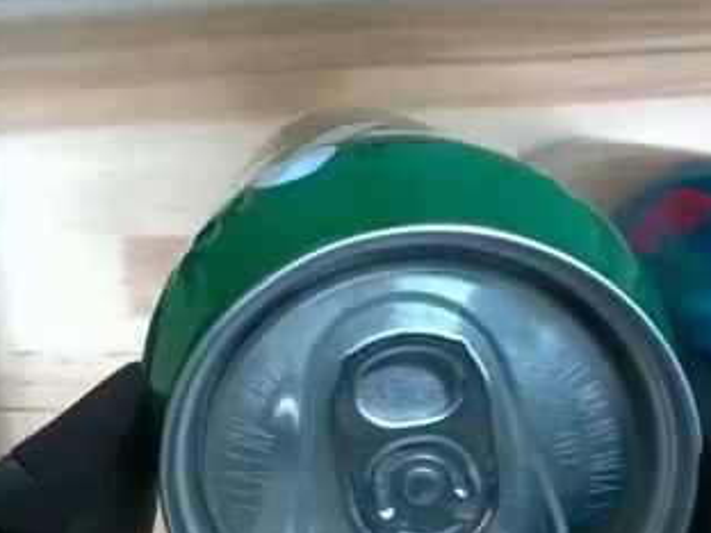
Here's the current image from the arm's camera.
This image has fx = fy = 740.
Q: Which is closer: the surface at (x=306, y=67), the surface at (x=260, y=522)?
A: I'd say the surface at (x=260, y=522).
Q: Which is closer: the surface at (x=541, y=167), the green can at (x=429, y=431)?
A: I'd say the green can at (x=429, y=431).
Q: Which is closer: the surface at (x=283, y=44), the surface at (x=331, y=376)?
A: I'd say the surface at (x=331, y=376).
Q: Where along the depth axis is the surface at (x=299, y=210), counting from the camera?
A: Roughly 7.8 centimetres.
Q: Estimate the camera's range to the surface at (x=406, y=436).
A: About 7.7 centimetres from the camera.
